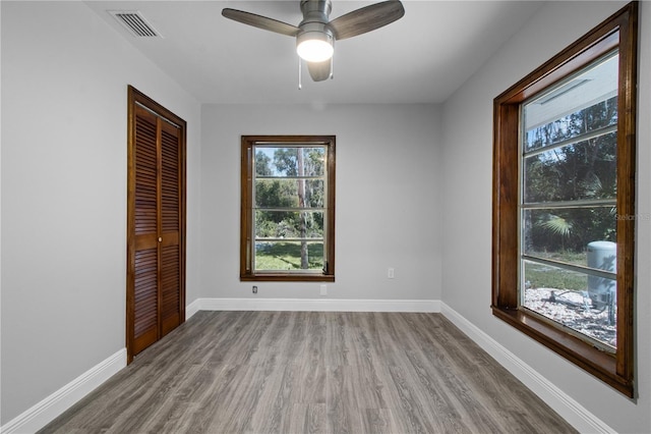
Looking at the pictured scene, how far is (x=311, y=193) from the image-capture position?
4070mm

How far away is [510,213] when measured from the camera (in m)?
2.58

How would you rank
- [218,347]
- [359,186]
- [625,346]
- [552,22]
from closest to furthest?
1. [625,346]
2. [552,22]
3. [218,347]
4. [359,186]

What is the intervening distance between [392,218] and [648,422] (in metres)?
2.78

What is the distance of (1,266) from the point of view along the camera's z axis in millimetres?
1557

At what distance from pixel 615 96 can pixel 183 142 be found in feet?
12.1

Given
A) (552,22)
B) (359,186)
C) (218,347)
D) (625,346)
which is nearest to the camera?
(625,346)

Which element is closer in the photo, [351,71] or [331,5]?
[331,5]

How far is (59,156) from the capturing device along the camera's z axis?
6.19 ft

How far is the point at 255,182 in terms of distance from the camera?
161 inches

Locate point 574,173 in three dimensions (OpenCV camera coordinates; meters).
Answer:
(1.61, -0.28, 2.01)

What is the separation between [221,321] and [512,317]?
2912mm

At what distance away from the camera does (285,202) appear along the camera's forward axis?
409 centimetres

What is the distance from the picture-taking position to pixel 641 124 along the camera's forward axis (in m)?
1.45

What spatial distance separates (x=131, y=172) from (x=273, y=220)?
1825mm

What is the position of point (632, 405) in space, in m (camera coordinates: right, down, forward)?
(1.45, 0.89, 1.46)

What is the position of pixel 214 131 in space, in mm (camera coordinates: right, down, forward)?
(-1430, -1091, 3971)

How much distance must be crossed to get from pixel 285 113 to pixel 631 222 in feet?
11.2

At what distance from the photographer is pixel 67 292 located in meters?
1.95

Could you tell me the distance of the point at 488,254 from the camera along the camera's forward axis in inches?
108

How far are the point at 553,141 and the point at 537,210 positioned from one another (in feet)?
1.68

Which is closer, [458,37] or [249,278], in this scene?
[458,37]
